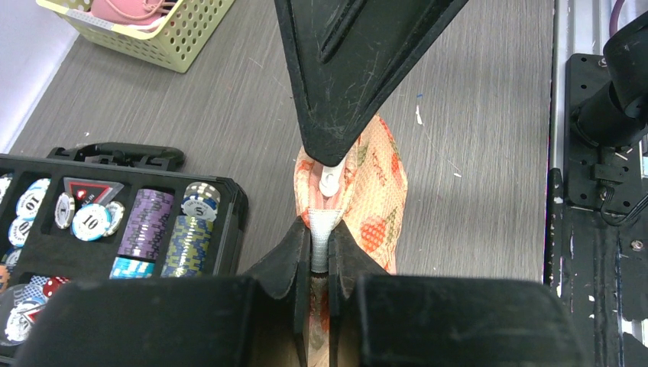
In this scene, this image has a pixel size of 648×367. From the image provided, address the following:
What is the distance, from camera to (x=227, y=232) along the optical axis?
0.332m

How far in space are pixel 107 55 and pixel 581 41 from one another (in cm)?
67.6

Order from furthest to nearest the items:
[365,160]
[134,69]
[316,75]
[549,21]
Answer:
[134,69] > [549,21] > [365,160] > [316,75]

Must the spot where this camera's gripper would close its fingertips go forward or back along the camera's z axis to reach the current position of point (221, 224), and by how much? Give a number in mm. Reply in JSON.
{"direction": "forward", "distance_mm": 186}

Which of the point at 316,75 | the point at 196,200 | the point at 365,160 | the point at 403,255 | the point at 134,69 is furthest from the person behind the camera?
the point at 134,69

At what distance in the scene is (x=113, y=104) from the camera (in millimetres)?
474

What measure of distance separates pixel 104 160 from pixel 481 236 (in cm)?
43.2

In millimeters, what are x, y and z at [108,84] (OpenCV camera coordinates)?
(-321, -151, 488)

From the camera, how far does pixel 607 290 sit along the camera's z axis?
0.322m

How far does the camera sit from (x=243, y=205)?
366mm

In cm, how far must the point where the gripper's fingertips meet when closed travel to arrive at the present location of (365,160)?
4.0

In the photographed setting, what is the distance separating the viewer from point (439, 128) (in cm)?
40.4

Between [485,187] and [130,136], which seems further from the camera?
[130,136]

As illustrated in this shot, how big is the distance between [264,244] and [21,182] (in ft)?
0.968

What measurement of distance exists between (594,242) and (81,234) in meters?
0.538

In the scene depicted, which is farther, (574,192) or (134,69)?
(134,69)

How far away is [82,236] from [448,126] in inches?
17.00

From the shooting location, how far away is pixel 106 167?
0.369 metres

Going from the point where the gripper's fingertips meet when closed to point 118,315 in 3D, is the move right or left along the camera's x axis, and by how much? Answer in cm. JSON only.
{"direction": "left", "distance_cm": 1.8}

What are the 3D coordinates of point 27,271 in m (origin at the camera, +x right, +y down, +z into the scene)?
(-0.309, 0.089, 0.341)

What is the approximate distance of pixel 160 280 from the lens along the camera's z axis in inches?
1.36

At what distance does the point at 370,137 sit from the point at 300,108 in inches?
2.79

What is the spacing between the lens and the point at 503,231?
13.95 inches

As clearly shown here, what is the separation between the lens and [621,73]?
0.287 m

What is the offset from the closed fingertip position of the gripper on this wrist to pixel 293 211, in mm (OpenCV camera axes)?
(-33, 12, 240)

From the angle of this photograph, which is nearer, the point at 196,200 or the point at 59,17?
the point at 196,200

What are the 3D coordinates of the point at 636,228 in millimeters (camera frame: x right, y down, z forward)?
(321, 44, 335)
